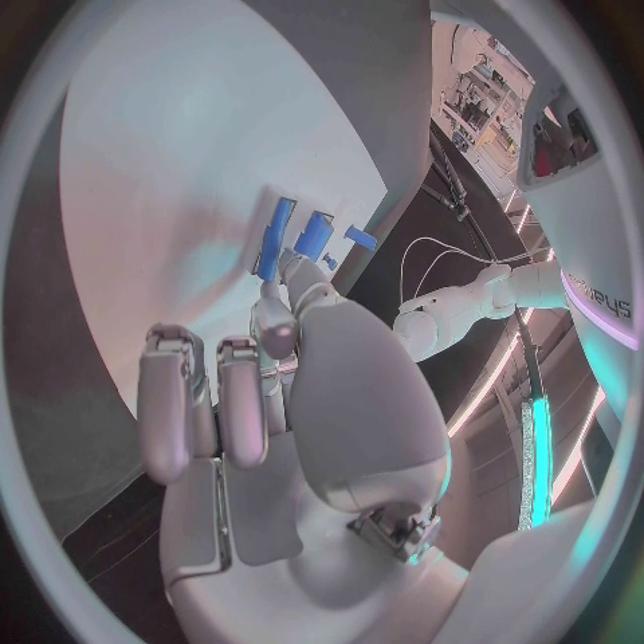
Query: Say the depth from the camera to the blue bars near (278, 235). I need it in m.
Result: 0.113 m
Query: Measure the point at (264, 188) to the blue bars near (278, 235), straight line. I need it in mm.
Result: 27 mm
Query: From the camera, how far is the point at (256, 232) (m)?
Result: 0.120 m
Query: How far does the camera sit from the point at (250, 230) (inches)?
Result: 4.7 in
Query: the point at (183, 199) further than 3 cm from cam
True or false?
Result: True
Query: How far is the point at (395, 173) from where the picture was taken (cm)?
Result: 26.0 cm
